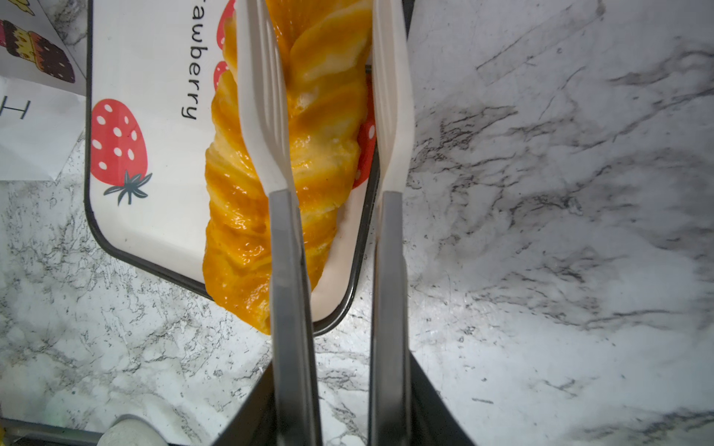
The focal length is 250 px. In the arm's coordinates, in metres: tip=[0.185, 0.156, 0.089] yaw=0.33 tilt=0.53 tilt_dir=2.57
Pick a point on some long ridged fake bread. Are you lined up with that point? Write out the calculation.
Long ridged fake bread: pixel (324, 115)
Spot straight below the gripper: (382, 287)
Error right in the image ≈ -0.024 m
Error up in the image ≈ 0.096 m
Image right, in the arm's axes = (cos(yaw), sin(yaw)) = (cos(0.33), sin(0.33)) = (0.946, 0.324)
Image up, in the arm's axes = (-sin(yaw), cos(yaw)) = (-0.324, 0.946)
Move = error right × image right + error up × image up = -0.024 × (0.946, 0.324) + 0.096 × (-0.324, 0.946) = (-0.054, 0.083) m
New position = tip + move = (0.185, 0.156) + (-0.054, 0.083) = (0.131, 0.239) m
Length of the move = √((-0.054)² + 0.083²) = 0.099 m
Lined up (within 0.02 m)? 0.099 ≥ 0.02, so no
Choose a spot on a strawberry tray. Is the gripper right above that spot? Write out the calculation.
Strawberry tray: pixel (154, 77)
Spot straight below the gripper: (382, 287)
Error right in the image ≈ -0.190 m
Error up in the image ≈ 0.151 m
Image right, in the arm's axes = (cos(yaw), sin(yaw)) = (cos(0.33), sin(0.33)) = (0.946, 0.324)
Image up, in the arm's axes = (-sin(yaw), cos(yaw)) = (-0.324, 0.946)
Move = error right × image right + error up × image up = -0.190 × (0.946, 0.324) + 0.151 × (-0.324, 0.946) = (-0.229, 0.081) m
New position = tip + move = (0.185, 0.156) + (-0.229, 0.081) = (-0.044, 0.237) m
Length of the move = √((-0.229)² + 0.081²) = 0.243 m
Lined up (within 0.02 m)? 0.243 ≥ 0.02, so no
